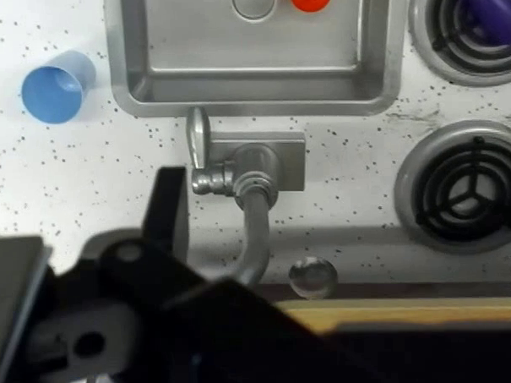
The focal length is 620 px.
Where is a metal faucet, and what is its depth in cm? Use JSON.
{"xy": [246, 164], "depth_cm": 50.6}
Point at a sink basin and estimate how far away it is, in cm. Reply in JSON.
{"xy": [216, 46], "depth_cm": 58.8}
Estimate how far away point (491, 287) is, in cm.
54.0
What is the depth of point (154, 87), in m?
0.564
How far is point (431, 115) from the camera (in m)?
0.536
